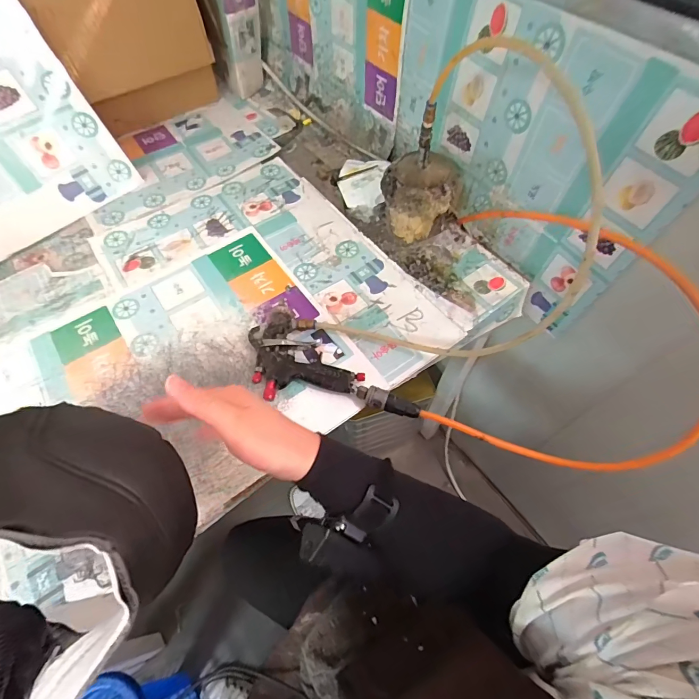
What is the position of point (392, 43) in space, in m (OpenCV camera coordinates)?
(0.069, -0.485, 0.619)

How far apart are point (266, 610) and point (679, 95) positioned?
858 mm

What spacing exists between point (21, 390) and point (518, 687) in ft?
2.142

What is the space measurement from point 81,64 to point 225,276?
49.7 cm

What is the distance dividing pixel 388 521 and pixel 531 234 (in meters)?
0.489

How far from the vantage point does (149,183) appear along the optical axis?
0.766 m

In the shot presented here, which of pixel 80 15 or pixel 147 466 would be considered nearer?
pixel 147 466

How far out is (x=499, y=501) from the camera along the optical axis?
1.201 metres

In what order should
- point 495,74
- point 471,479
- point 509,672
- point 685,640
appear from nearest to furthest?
point 685,640, point 509,672, point 495,74, point 471,479

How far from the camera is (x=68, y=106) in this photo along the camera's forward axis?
0.682 metres

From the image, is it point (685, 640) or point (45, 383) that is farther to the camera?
point (45, 383)

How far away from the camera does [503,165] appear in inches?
22.75

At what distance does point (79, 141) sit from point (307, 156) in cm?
41.2

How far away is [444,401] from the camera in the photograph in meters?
0.990

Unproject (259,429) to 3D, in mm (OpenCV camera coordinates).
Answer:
(-71, 63, 309)

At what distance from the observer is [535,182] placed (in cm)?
55.0

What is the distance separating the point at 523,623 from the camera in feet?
0.957

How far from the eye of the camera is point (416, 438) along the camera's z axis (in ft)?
4.147

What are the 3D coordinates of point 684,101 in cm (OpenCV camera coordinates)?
(31.7, -23.4, 36.9)

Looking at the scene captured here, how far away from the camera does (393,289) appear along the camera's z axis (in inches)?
24.38

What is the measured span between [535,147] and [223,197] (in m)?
0.531

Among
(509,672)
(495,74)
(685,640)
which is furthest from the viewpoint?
(495,74)
